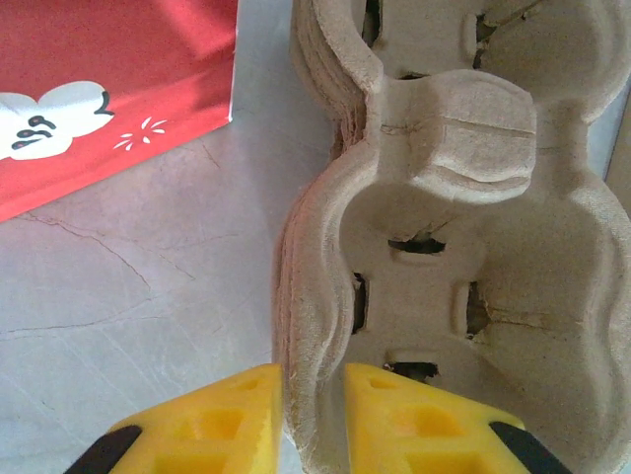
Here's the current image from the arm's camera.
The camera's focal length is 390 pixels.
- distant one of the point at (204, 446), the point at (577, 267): point at (577, 267)
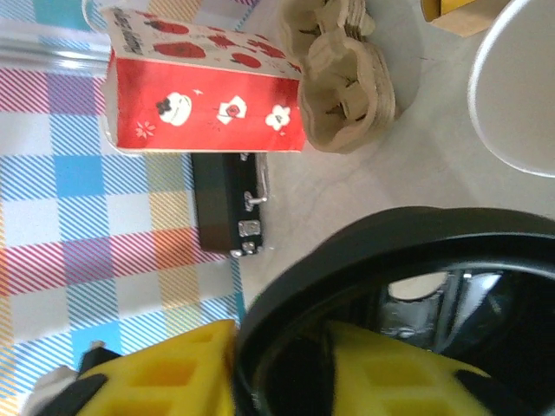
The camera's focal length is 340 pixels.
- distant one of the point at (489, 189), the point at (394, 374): point at (489, 189)
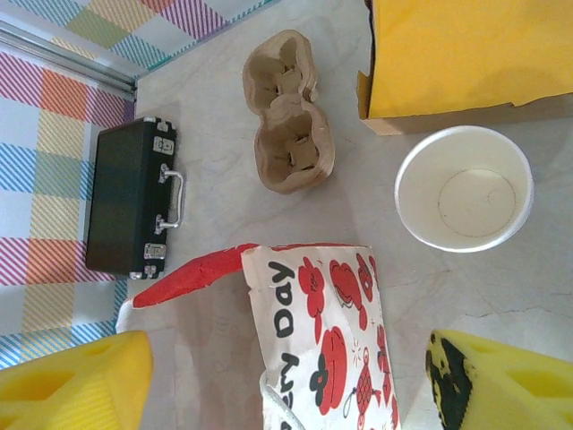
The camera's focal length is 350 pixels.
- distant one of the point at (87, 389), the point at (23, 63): point at (23, 63)
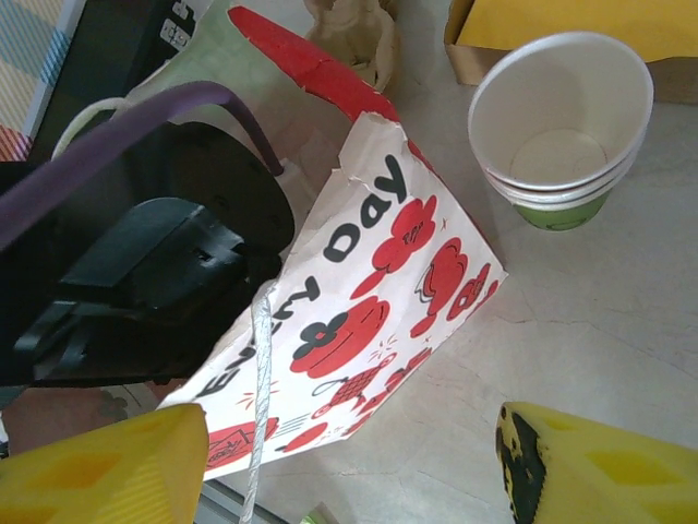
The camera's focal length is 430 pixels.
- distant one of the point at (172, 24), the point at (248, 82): point at (172, 24)
